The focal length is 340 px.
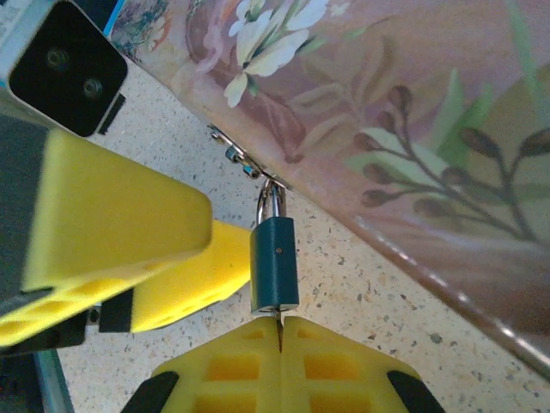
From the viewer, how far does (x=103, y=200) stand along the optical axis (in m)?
0.07

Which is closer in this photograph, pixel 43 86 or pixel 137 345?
pixel 43 86

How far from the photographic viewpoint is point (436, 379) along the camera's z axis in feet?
0.36

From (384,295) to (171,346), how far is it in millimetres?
133

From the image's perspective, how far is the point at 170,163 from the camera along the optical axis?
26.3 cm

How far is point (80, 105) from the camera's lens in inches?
5.59

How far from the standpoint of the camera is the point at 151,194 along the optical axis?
0.08 m

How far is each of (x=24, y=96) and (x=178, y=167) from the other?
0.436 feet

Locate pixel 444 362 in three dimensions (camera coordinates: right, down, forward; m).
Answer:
(0.056, 0.051, 0.110)

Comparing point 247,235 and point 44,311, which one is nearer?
point 44,311

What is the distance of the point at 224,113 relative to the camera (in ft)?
0.28

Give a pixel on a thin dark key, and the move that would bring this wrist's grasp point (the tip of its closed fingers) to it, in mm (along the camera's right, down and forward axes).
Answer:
[279,327], offset (-1, -5, -9)

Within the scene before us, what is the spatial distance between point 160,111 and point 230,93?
244 mm

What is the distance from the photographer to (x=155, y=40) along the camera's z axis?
0.12 meters

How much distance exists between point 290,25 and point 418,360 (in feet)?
0.37

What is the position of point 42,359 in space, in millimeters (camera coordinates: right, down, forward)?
(-212, 135, 302)

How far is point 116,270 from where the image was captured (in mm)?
71

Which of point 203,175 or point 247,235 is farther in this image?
point 203,175
